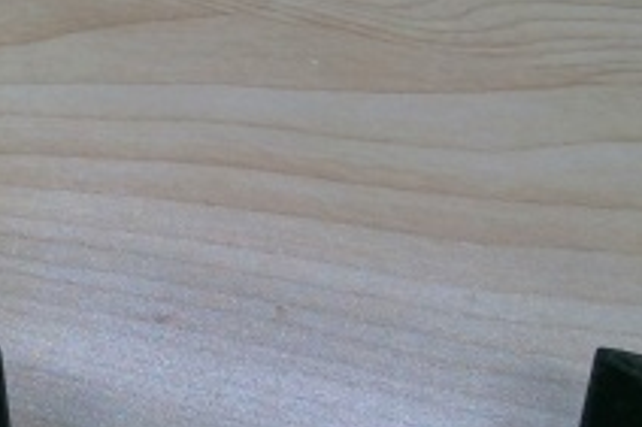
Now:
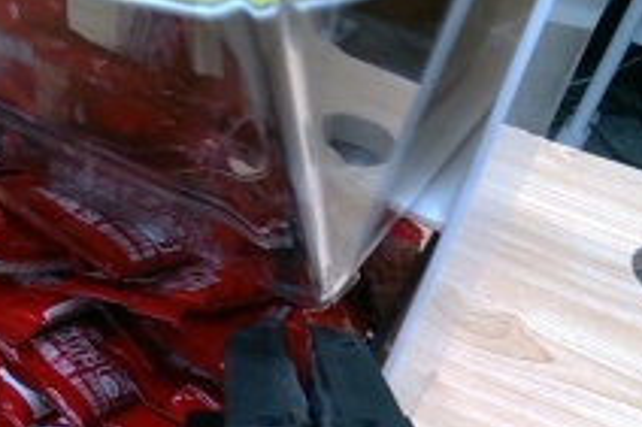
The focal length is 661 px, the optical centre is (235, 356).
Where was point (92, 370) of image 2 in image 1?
out of view
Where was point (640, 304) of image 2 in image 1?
out of view
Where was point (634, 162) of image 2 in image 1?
out of view
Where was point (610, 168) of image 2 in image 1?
out of view
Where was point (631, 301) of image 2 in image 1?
out of view
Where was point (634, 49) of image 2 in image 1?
out of view
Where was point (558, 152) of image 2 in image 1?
out of view
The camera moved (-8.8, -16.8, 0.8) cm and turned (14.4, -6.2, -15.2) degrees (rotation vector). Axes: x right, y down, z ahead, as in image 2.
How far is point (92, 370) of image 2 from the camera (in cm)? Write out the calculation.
Match in image 1: out of view, so can't triangulate
Depth ~ 12.5 cm
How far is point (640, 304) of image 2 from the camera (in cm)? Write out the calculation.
Match in image 1: out of view, so can't triangulate
Depth ~ 29.3 cm
